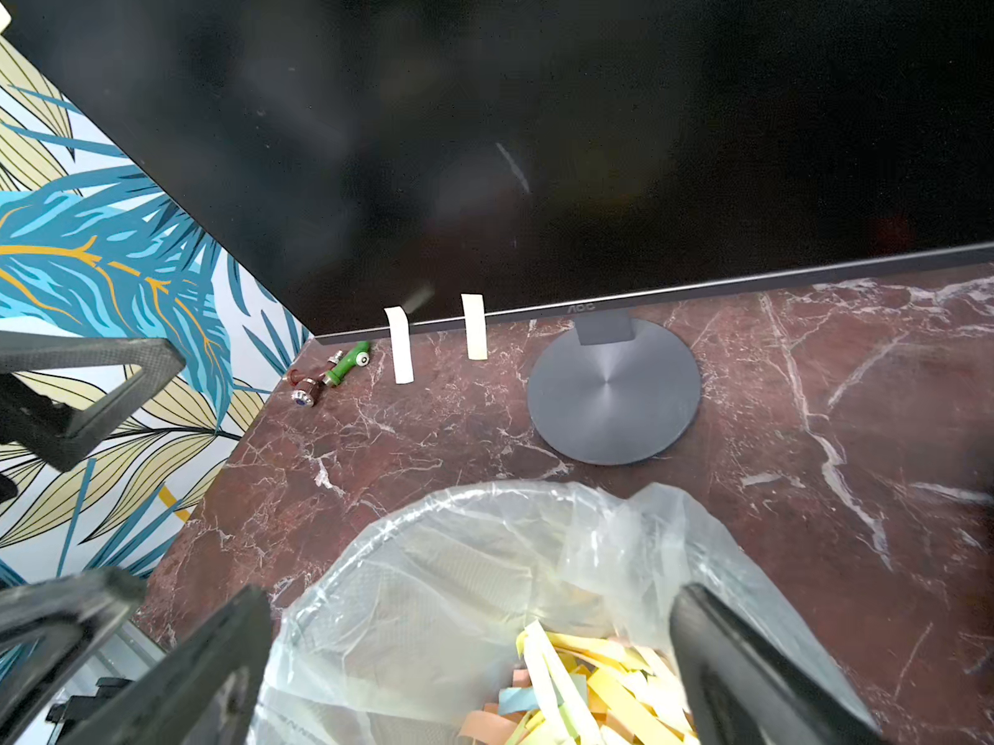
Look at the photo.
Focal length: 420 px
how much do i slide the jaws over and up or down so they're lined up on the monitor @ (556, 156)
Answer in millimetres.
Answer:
52 to the right; 80 up
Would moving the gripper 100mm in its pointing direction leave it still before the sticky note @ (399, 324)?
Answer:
yes
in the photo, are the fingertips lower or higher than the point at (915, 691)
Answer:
higher
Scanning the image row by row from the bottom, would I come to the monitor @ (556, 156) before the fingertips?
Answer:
no
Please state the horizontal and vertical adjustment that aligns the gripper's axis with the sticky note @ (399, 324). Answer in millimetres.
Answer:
75 to the left; 66 down
